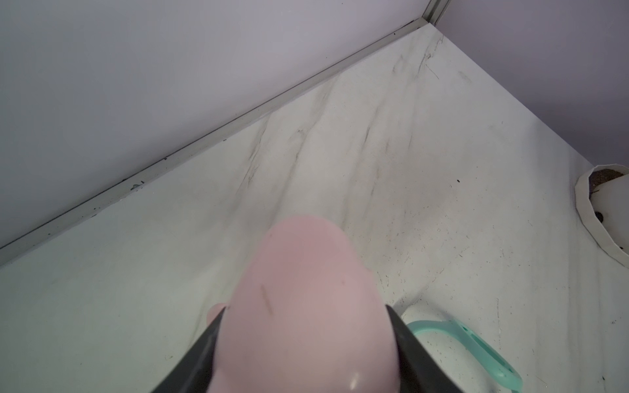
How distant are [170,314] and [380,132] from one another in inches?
14.10

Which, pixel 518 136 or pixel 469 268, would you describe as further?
pixel 518 136

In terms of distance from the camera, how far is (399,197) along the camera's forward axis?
31.9cm

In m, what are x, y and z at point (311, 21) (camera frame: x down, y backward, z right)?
(-0.226, -0.309, 0.002)

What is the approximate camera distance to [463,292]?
284 millimetres

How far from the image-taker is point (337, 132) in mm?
344

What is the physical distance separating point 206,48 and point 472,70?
48.4 cm

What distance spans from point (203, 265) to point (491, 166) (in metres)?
0.45

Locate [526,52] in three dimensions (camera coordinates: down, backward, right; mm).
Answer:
(-256, -427, 421)

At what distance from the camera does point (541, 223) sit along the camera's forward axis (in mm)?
335

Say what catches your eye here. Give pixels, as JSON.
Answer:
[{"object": "pink dome cap", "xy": [306, 272]}]

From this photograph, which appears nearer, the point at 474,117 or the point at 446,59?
the point at 474,117

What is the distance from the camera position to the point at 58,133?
210mm

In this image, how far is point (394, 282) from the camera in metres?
0.28

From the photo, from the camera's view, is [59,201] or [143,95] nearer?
[143,95]

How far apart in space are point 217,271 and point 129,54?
0.714 ft

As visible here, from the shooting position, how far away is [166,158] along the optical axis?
12.28 inches

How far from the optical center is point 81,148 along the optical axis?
0.764ft
